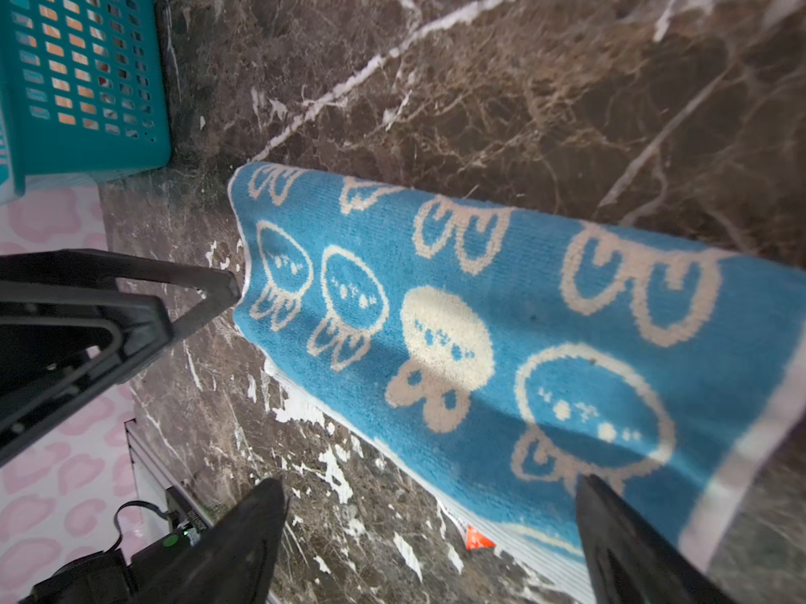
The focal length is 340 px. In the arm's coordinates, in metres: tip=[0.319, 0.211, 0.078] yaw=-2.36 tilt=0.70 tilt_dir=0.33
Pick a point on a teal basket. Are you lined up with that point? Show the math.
Teal basket: at (69, 57)
Where the gripper would land if lowered vertically: (507, 414)
Offset right in the image ≈ -0.320 m
Offset up in the image ≈ 0.188 m
Image right, in the arm's axes = (cos(yaw), sin(yaw)) = (cos(-2.36), sin(-2.36)) = (-0.710, -0.704)
Image up, in the arm's axes = (-sin(yaw), cos(yaw)) = (0.704, -0.710)
Move = offset right × image right + offset up × image up = -0.320 × (-0.710, -0.704) + 0.188 × (0.704, -0.710) = (0.360, 0.092) m
Goal = tip + move = (0.319, 0.211) + (0.360, 0.092) = (0.679, 0.303) m
Length of the move = √(0.360² + 0.092²) = 0.372 m
Lined up (within 0.02 m)? 0.372 ≥ 0.02, so no
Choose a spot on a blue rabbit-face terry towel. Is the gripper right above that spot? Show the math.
Blue rabbit-face terry towel: at (529, 349)
Where the gripper would land if lowered vertically: (507, 414)
Offset right in the image ≈ 0.009 m
Offset up in the image ≈ 0.029 m
Image right, in the arm's axes = (cos(yaw), sin(yaw)) = (cos(-2.36), sin(-2.36)) = (-0.710, -0.704)
Image up, in the arm's axes = (-sin(yaw), cos(yaw)) = (0.704, -0.710)
Move = offset right × image right + offset up × image up = 0.009 × (-0.710, -0.704) + 0.029 × (0.704, -0.710) = (0.014, -0.027) m
Goal = tip + move = (0.319, 0.211) + (0.014, -0.027) = (0.333, 0.184) m
Length of the move = √(0.014² + (-0.027)²) = 0.030 m
Lined up (within 0.02 m)? 0.030 ≥ 0.02, so no
